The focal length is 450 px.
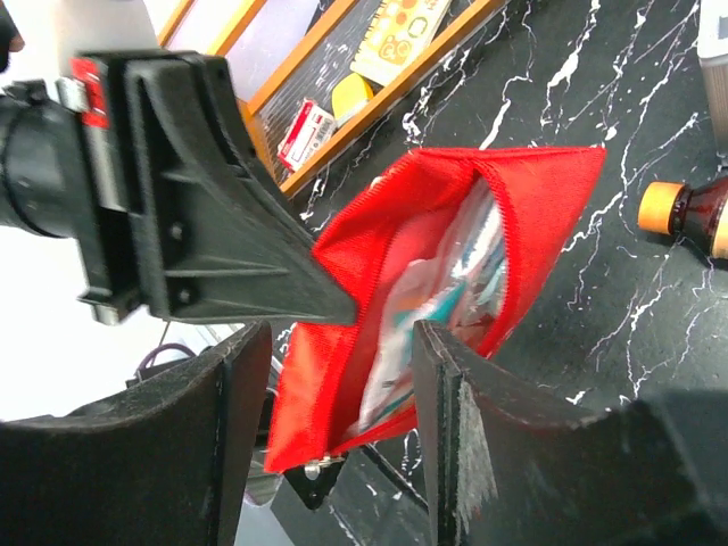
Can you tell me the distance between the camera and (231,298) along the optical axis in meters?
0.19

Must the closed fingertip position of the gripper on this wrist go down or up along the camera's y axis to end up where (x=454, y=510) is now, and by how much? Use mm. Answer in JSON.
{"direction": "down", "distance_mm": 32}

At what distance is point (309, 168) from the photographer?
0.49 meters

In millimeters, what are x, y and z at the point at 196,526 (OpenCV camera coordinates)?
(-30, 45, 80)

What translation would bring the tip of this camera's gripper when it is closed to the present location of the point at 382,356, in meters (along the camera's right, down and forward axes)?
(0.016, 0.019, 0.053)

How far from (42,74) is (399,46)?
37.4 centimetres

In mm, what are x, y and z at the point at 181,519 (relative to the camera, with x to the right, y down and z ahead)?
(-30, 40, 74)

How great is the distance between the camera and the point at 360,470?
39.7 centimetres

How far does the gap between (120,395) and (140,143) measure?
0.327 ft

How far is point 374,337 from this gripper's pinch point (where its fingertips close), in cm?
5.4

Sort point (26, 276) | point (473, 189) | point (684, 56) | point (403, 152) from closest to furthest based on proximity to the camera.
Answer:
point (473, 189), point (684, 56), point (403, 152), point (26, 276)

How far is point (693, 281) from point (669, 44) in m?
0.16

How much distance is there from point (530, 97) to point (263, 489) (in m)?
0.46

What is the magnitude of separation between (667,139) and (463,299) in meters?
0.20

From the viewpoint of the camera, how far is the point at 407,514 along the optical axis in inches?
14.03

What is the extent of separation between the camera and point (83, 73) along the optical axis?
136 millimetres

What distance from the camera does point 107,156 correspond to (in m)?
0.15

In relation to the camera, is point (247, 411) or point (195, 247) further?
point (195, 247)

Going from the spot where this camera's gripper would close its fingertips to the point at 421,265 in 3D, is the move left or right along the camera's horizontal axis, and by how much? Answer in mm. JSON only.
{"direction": "right", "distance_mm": 32}

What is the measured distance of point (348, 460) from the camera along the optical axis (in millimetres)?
409

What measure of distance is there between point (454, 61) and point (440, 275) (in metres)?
0.30

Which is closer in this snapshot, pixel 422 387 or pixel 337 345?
pixel 422 387

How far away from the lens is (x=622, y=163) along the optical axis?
0.980 feet

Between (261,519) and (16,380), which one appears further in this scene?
(16,380)

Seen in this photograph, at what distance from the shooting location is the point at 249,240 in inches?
7.09

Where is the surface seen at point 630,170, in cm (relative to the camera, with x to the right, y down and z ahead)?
(17.7, -7.1, 29.5)

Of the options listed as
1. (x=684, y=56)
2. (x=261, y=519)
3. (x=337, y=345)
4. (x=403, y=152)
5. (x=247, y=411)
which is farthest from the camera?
(x=261, y=519)
